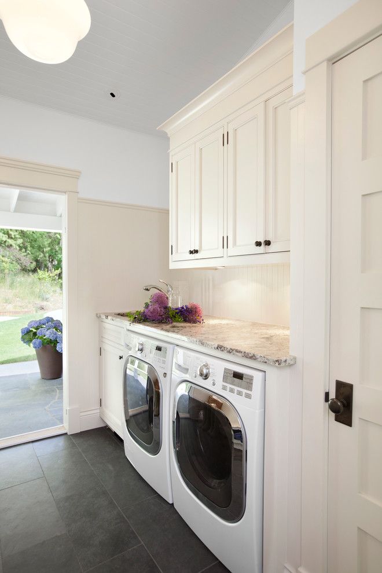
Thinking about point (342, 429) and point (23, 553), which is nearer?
point (342, 429)

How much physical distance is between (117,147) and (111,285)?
1.26 metres

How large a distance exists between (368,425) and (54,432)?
8.38 feet

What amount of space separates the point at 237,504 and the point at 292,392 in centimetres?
55

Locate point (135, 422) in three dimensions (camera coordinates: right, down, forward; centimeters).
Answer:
(-37, 90, 216)

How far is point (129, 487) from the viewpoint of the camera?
2.04 meters

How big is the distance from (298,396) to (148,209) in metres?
2.39

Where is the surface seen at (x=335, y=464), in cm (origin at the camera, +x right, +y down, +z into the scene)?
(52, 63, 115)

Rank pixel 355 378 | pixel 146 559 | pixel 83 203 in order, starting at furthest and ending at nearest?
pixel 83 203 > pixel 146 559 > pixel 355 378

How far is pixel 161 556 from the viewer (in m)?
1.52

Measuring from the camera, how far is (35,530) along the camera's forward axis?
168 centimetres

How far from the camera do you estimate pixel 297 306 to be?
1.28 meters

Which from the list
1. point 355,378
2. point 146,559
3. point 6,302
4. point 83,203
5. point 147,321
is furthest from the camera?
point 6,302

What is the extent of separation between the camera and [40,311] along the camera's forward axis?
5.05 m

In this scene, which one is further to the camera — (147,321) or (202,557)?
(147,321)

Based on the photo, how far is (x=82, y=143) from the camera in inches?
110

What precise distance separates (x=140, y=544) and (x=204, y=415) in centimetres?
73

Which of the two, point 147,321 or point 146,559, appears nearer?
point 146,559

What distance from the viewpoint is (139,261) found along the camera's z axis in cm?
313

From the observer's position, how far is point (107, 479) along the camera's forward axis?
2.12 metres

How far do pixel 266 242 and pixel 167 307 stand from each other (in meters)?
0.92

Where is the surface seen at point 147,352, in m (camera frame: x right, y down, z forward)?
(-0.27, 0.41, 2.01)

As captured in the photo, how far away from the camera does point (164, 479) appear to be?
185cm
